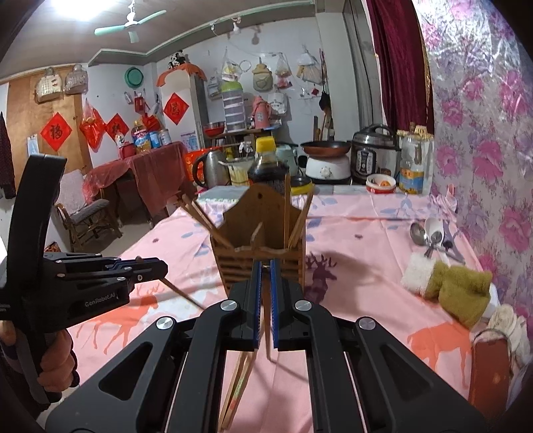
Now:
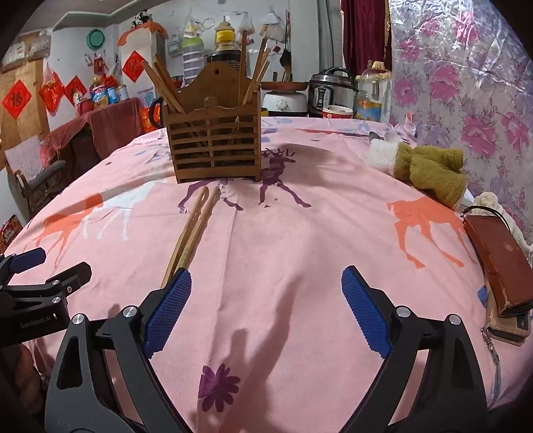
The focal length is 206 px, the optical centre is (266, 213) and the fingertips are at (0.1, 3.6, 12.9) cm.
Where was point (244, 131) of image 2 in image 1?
[289, 263]
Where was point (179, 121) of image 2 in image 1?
[226, 254]
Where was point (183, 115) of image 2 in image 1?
[230, 250]
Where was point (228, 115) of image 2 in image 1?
[274, 257]
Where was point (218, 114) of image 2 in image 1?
[265, 255]
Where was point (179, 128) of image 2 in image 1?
[227, 258]
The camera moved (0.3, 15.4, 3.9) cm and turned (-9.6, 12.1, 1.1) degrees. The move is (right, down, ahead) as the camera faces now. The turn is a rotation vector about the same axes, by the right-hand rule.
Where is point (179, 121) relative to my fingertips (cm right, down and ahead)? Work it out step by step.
Same point in image 1: (226, 254)
Lens distortion: too large to triangulate
Depth by eye ~ 26.8 cm
Right of the camera ~ -13.3 cm
Down from the camera ~ -13.9 cm
Offset = (right, down, depth) - fingertips = (-13.3, -13.9, 26.8) - (0.1, 3.6, 12.9) = (-13.4, -17.5, 13.9) cm
Would closing now pinch that exact spot? no
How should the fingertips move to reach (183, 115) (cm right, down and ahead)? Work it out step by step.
Same point in image 1: (230, 250)
Lens distortion: too large to triangulate
Depth by eye ~ 26.4 cm
Right of the camera ~ -12.4 cm
Down from the camera ~ -14.6 cm
Offset = (right, down, depth) - fingertips = (-12.4, -14.6, 26.4) - (0.1, 3.6, 12.9) = (-12.5, -18.2, 13.5) cm
Would closing now pinch that exact spot? no
